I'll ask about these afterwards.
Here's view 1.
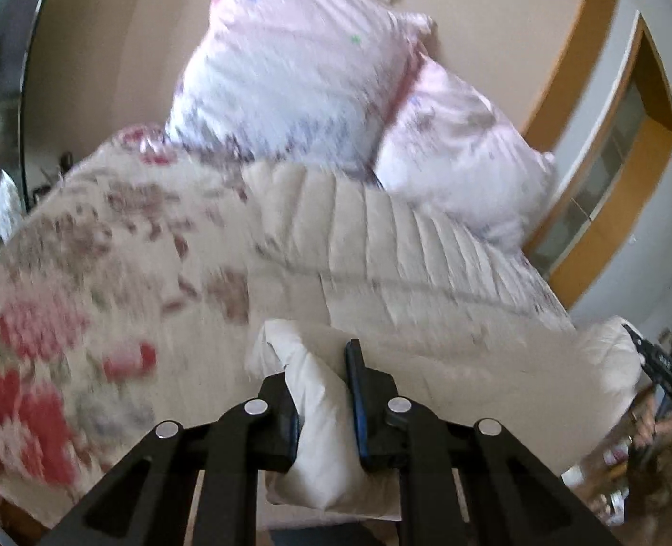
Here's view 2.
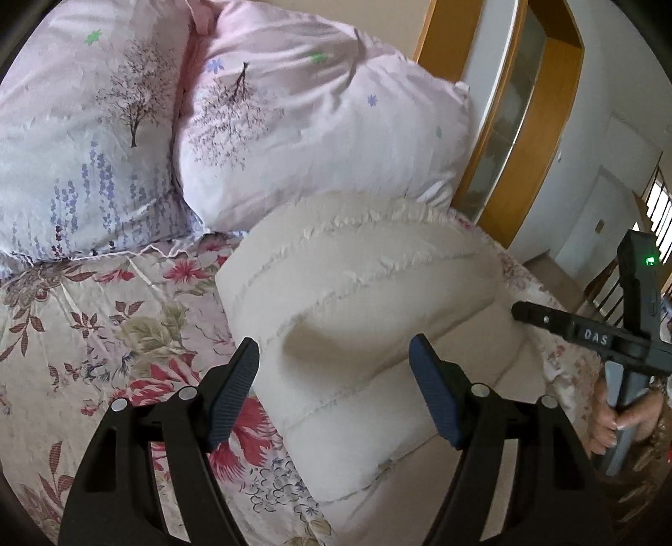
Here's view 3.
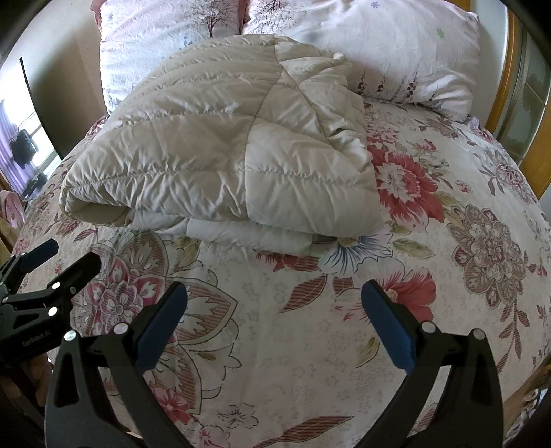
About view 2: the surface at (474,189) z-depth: 1375 mm
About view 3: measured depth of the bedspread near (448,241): 149 mm
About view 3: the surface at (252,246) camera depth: 148 mm
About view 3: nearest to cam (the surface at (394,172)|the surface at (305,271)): The surface at (305,271)
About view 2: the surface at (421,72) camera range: 317 mm
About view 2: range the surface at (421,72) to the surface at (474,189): 1295 mm
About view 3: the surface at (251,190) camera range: 115 mm
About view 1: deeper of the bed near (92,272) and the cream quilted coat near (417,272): The cream quilted coat
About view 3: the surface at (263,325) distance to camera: 125 mm
